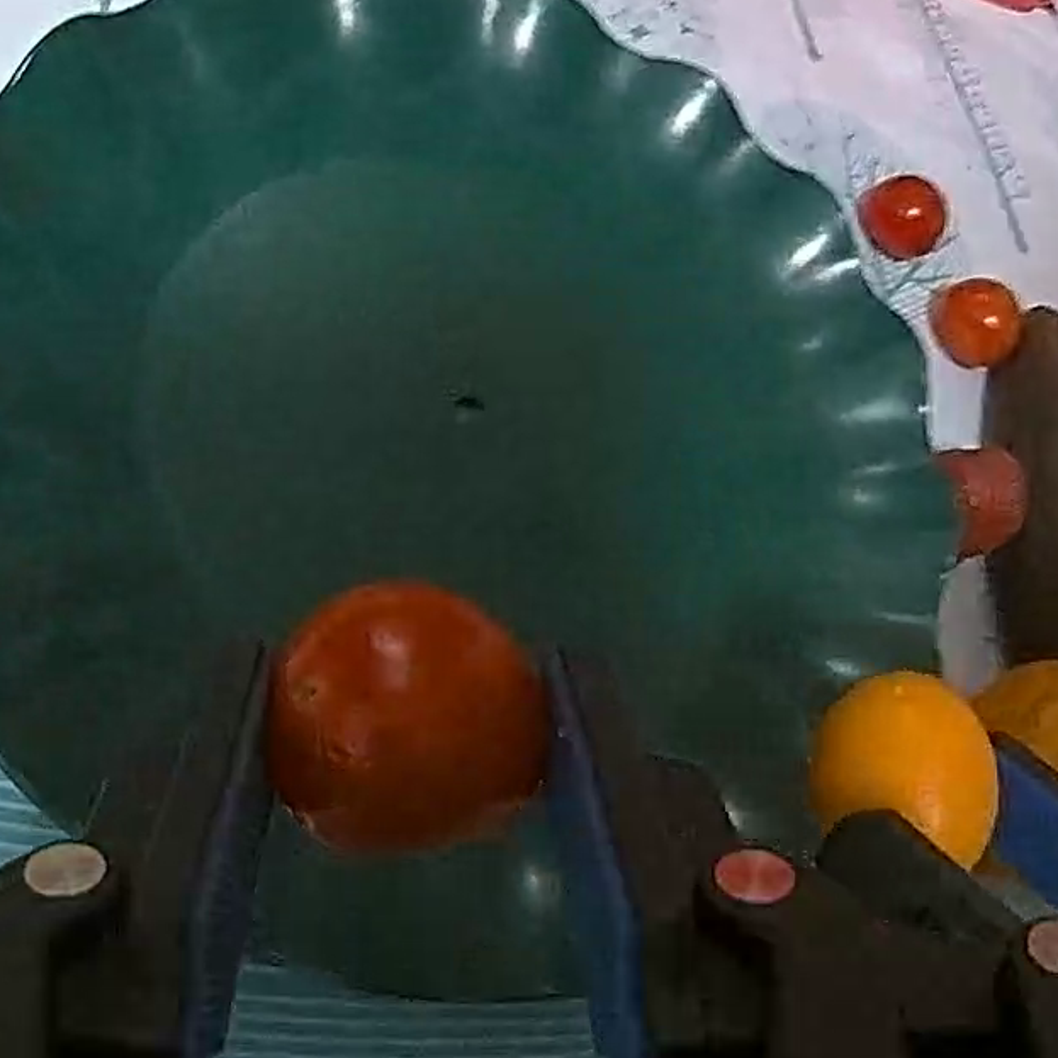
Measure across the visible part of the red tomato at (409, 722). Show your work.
True span ≈ 3.1 cm
Edge pixels: (409, 581), (409, 853)
Span in the image = 853 − 581 = 272 px
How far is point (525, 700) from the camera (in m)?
0.112
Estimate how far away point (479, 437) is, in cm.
22.1
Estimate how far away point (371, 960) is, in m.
0.150
